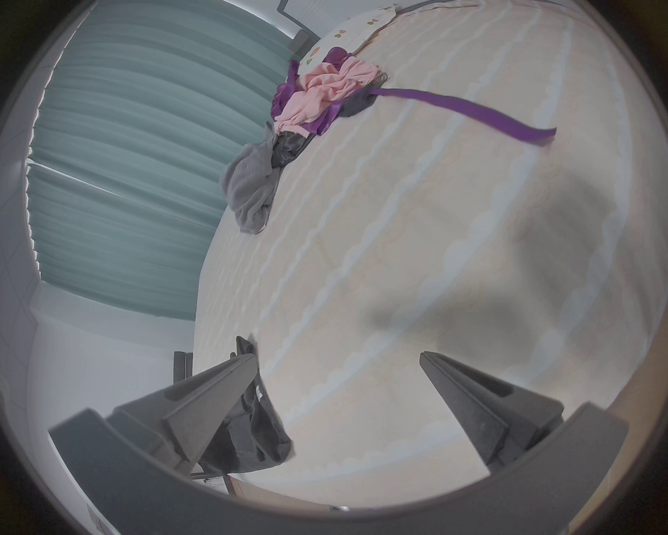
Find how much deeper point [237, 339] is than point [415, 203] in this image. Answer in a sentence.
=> Compared with point [415, 203], point [237, 339] is farther from the lens by 14.0 cm.
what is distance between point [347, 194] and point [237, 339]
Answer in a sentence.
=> Taking depth into account, point [347, 194] and point [237, 339] are 28.8 cm apart.
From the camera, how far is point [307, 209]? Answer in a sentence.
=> Point [307, 209] is at a depth of 25.7 cm.
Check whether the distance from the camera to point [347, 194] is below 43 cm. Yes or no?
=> Yes
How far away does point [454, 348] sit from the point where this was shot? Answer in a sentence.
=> Point [454, 348] is at a depth of 9.2 cm.
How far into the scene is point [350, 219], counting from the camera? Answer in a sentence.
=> In this image, the depth of point [350, 219] is roughly 18.8 cm.
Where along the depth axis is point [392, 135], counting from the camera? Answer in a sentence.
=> From the lens, point [392, 135] is about 17.2 cm away.
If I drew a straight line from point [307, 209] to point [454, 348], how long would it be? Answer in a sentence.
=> The segment joining point [307, 209] and point [454, 348] has a length of 24.1 cm.
